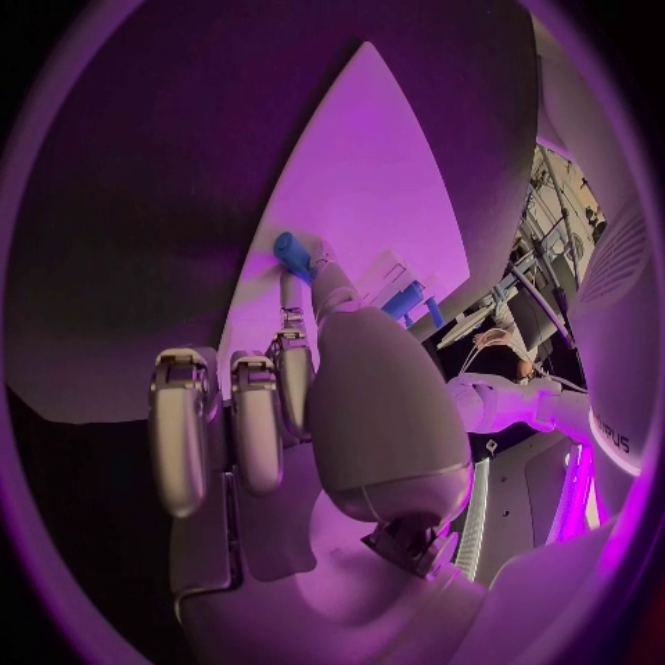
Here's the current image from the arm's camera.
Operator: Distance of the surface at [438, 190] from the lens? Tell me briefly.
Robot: 11.8cm, roughly.
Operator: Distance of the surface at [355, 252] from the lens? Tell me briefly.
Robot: 14.3cm, roughly.
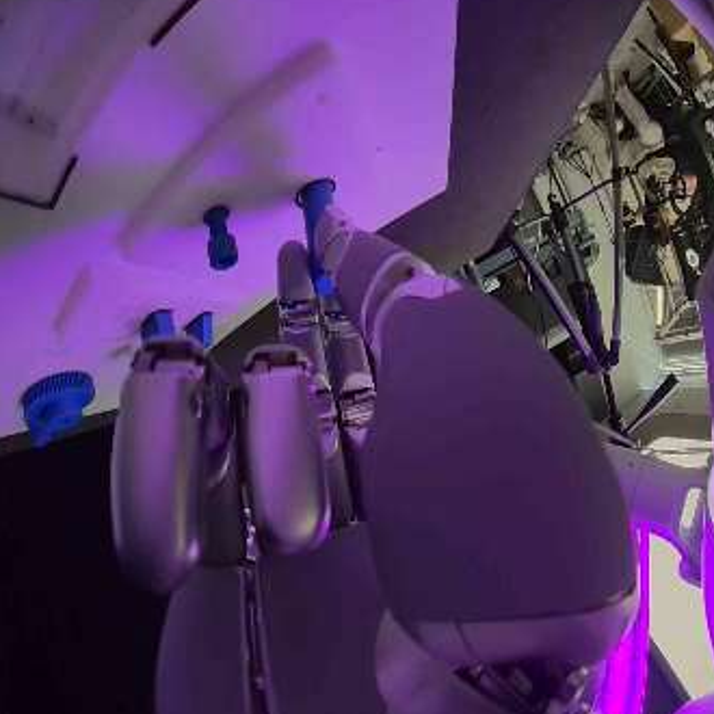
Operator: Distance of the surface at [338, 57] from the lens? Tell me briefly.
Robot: 8.3cm, roughly.
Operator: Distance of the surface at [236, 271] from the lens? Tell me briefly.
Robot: 17.8cm, roughly.
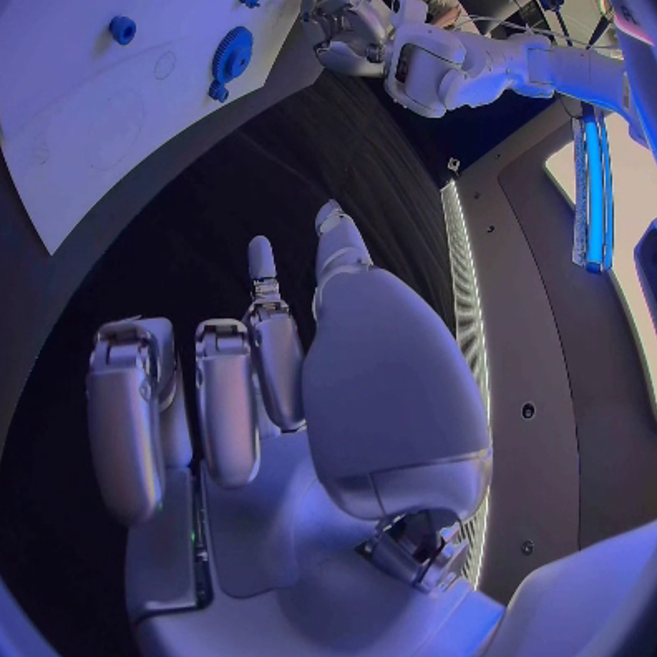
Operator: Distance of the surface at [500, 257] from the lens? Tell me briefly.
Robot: 175.9cm, roughly.
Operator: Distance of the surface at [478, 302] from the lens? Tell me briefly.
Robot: 178.6cm, roughly.
